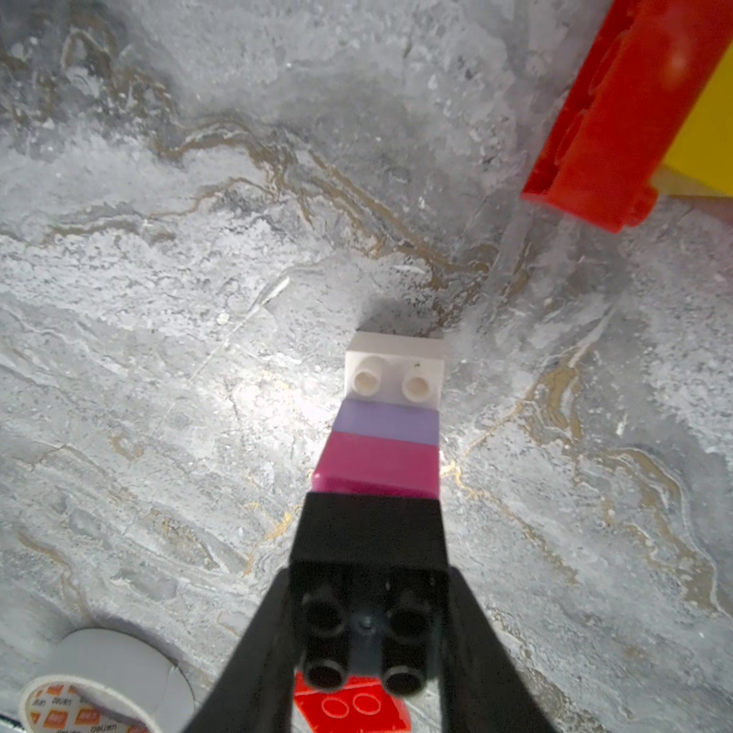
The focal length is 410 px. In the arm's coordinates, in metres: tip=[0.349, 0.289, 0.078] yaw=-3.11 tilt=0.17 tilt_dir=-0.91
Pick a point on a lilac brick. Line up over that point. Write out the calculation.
Lilac brick: pixel (386, 419)
Where the gripper would land: (375, 592)
Gap right in the image ≈ -0.001 m
Gap up in the image ≈ 0.021 m
Image right, in the arm's axes = (cos(yaw), sin(yaw)) = (cos(-3.11), sin(-3.11)) = (-1.000, -0.032)
Image up, in the arm's axes = (-sin(yaw), cos(yaw)) = (0.032, -1.000)
Move = gap right × image right + gap up × image up = -0.001 × (-1.000, -0.032) + 0.021 × (0.032, -1.000) = (0.002, -0.021) m
Goal = tip + move = (0.349, 0.289) + (0.002, -0.021) = (0.351, 0.268) m
Length of the move = √(0.002² + (-0.021)²) = 0.021 m
Lined up already (within 0.02 m)? 0.021 ≥ 0.02, so no
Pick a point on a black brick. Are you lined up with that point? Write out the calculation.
Black brick: pixel (369, 539)
Where the gripper would land: (375, 592)
Gap right in the image ≈ -0.001 m
Gap up in the image ≈ 0.016 m
Image right, in the arm's axes = (cos(yaw), sin(yaw)) = (cos(-3.11), sin(-3.11)) = (-1.000, -0.032)
Image up, in the arm's axes = (-sin(yaw), cos(yaw)) = (0.032, -1.000)
Move = gap right × image right + gap up × image up = -0.001 × (-1.000, -0.032) + 0.016 × (0.032, -1.000) = (0.002, -0.016) m
Goal = tip + move = (0.349, 0.289) + (0.002, -0.016) = (0.351, 0.273) m
Length of the move = √(0.002² + (-0.016)²) = 0.016 m
Lined up (within 0.02 m)? 0.016 < 0.02, so yes
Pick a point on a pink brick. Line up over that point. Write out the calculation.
Pink brick: pixel (377, 462)
Where the gripper would land: (375, 592)
Gap right in the image ≈ -0.001 m
Gap up in the image ≈ 0.019 m
Image right, in the arm's axes = (cos(yaw), sin(yaw)) = (cos(-3.11), sin(-3.11)) = (-1.000, -0.032)
Image up, in the arm's axes = (-sin(yaw), cos(yaw)) = (0.032, -1.000)
Move = gap right × image right + gap up × image up = -0.001 × (-1.000, -0.032) + 0.019 × (0.032, -1.000) = (0.002, -0.019) m
Goal = tip + move = (0.349, 0.289) + (0.002, -0.019) = (0.351, 0.270) m
Length of the move = √(0.002² + (-0.019)²) = 0.019 m
Lined up already (within 0.02 m)? 0.019 < 0.02, so yes
